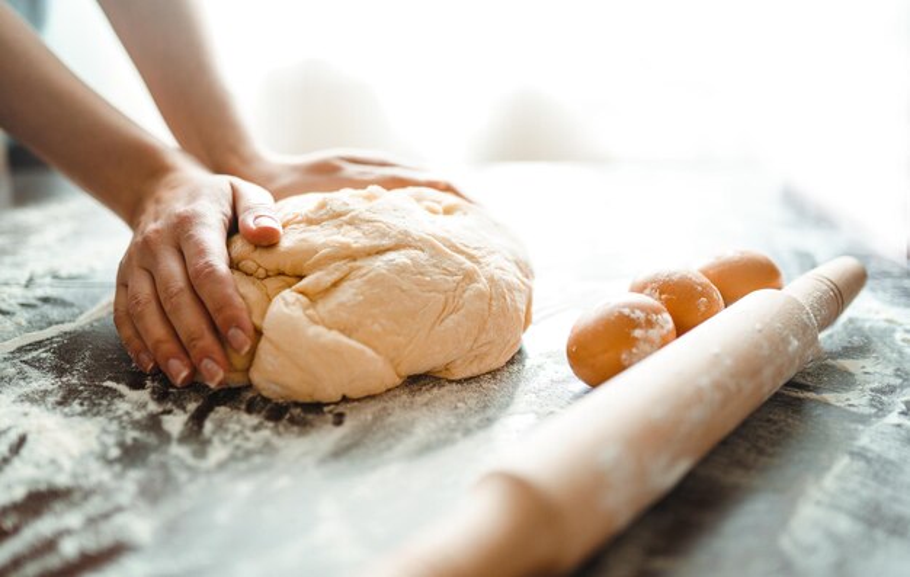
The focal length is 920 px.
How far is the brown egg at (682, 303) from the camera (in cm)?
52.1
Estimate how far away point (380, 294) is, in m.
0.496
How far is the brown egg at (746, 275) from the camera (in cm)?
55.8
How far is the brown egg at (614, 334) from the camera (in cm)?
48.5
